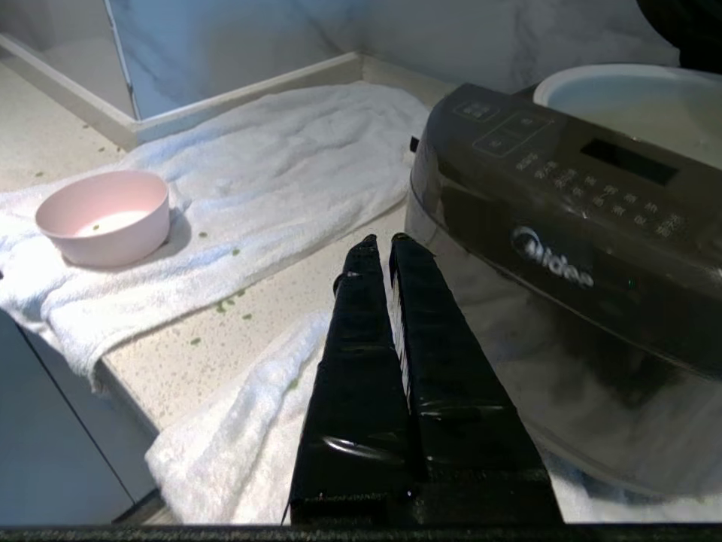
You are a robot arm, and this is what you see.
How much more distant than the rice cooker at [608, 257] is the white towel at [291, 166] (centimeters)? Digits only.

40.4

How much more distant than the spot at [523, 194] is the spot at [282, 335] (centimeters)? Digits only.

16.2

How much more distant than the spot at [697, 228] is the spot at [445, 22] (centimeters)? Digits only.

50.9

How much more distant than the spot at [538, 161] is the spot at [660, 86] (centimeters)? Digits only.

18.6

How much more distant than the pink bowl at [102, 217] is the spot at [477, 35] (centimeters)? Digits only.

17.9

